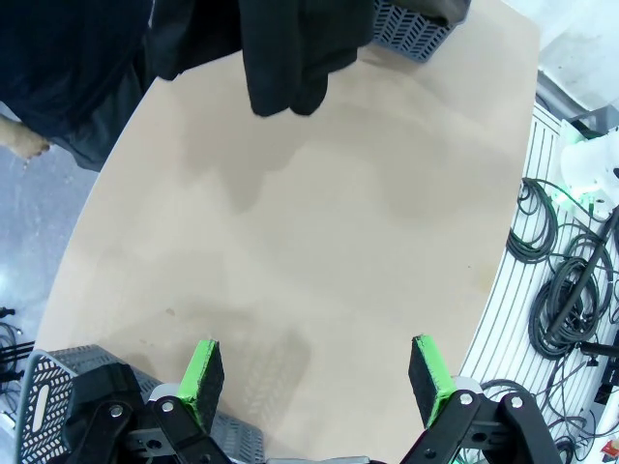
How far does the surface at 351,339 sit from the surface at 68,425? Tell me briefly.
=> About 36.1 cm apart.
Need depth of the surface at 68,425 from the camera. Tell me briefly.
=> Looks like 25.3 cm.
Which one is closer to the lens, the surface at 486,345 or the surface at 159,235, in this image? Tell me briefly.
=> Looks like the surface at 159,235.
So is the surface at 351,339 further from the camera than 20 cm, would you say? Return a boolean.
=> true
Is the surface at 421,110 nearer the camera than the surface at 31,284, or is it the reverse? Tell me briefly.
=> The surface at 421,110, by the look of it.
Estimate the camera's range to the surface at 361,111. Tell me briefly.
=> Around 48.9 cm.
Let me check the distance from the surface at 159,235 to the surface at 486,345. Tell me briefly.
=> Roughly 62.1 cm in a straight line.
